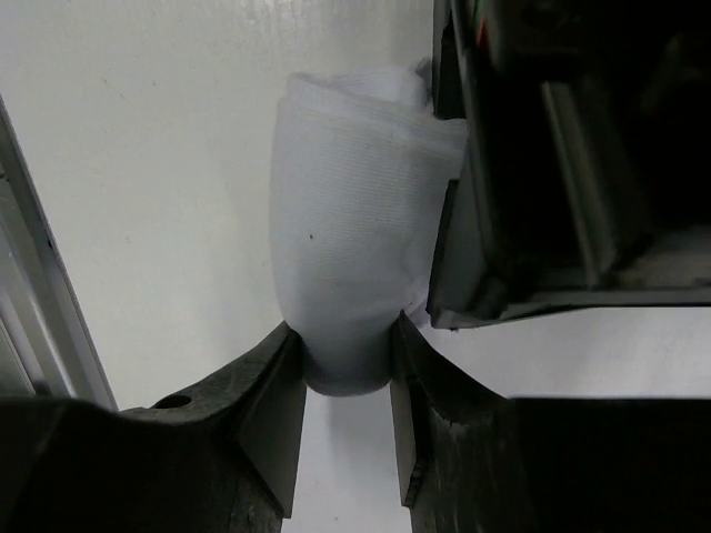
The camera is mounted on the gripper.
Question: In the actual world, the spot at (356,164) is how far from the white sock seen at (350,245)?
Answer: approx 0.7 inches

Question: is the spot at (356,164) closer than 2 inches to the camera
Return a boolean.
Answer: False

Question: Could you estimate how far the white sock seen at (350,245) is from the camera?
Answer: It's roughly 3.9 inches from the lens.

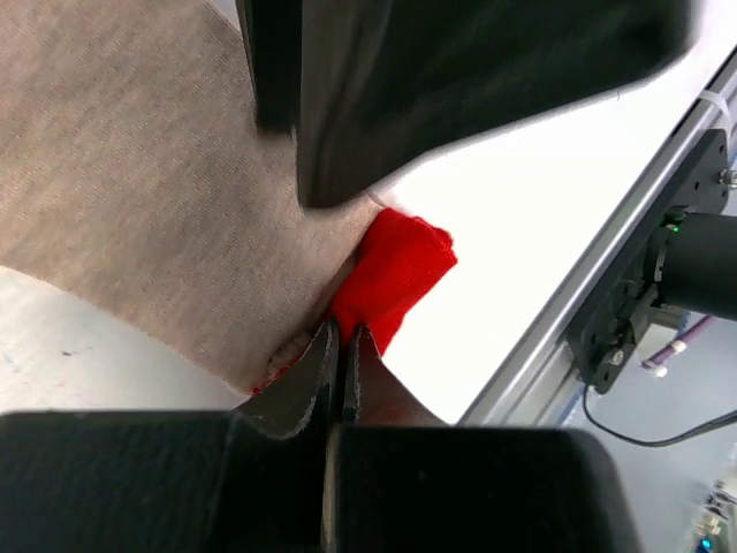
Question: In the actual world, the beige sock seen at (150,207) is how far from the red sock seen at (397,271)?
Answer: approx 2.9 inches

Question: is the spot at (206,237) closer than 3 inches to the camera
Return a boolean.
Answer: False

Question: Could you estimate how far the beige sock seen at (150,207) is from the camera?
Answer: It's roughly 4.6 inches from the lens.

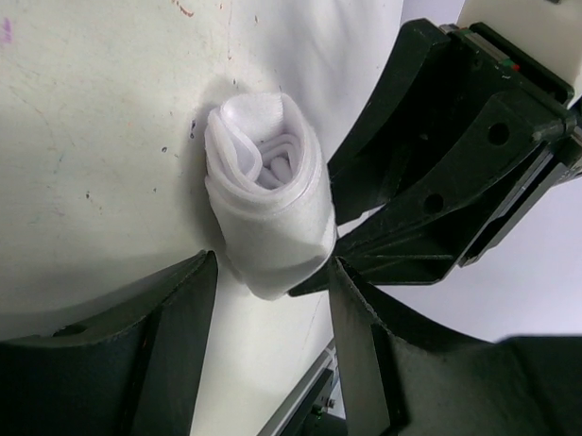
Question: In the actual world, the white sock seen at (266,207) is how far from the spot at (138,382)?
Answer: approx 2.5 inches

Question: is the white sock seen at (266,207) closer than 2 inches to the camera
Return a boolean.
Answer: False

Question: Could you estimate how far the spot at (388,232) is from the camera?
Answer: It's roughly 5.9 inches from the lens.

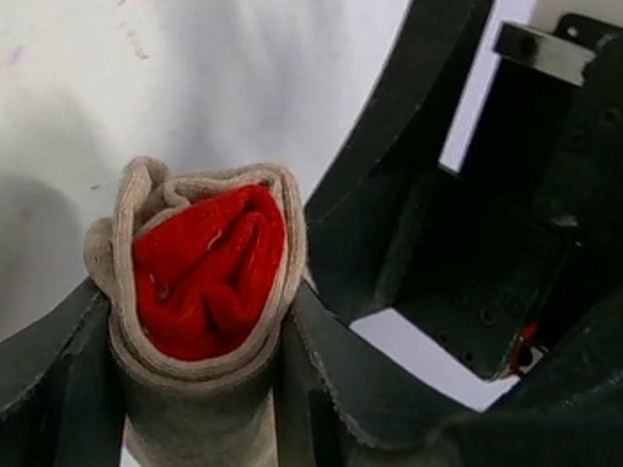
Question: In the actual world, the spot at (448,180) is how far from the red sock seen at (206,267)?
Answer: approx 4.1 inches

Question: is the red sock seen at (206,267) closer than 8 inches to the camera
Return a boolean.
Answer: True

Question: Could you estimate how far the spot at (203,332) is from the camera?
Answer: It's roughly 4.0 inches from the lens.

